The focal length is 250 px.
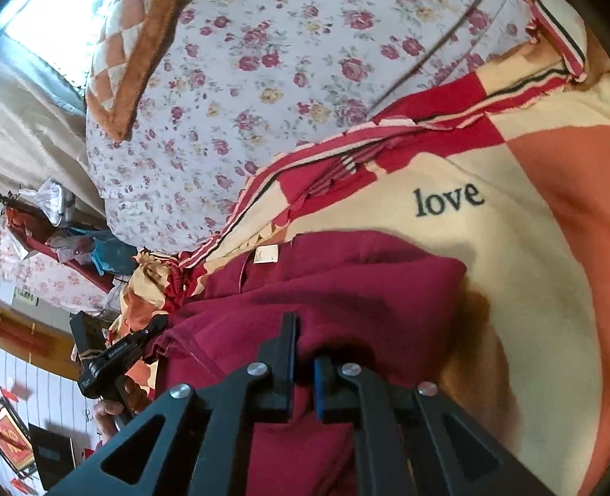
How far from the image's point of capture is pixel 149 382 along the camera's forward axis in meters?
0.467

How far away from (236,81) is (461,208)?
292mm

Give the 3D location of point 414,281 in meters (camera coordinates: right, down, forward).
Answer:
(0.054, 0.016, 0.113)

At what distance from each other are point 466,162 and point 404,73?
0.375ft

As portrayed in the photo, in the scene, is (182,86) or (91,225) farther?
(91,225)

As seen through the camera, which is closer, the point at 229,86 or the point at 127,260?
the point at 229,86

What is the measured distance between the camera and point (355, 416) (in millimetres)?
65

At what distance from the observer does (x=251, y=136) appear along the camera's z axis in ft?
0.982

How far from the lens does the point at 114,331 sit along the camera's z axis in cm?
61.0

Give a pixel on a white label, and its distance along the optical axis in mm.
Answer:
(265, 255), 274 mm

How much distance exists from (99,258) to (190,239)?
70.8 centimetres

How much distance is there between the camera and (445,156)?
0.162 metres

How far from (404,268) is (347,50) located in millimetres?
222

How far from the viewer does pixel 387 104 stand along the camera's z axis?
20.9 cm

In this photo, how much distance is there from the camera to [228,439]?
46 millimetres

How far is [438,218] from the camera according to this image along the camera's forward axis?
0.483ft

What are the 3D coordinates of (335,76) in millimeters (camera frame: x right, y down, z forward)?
(33, -180, 212)

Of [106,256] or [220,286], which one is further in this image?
[106,256]
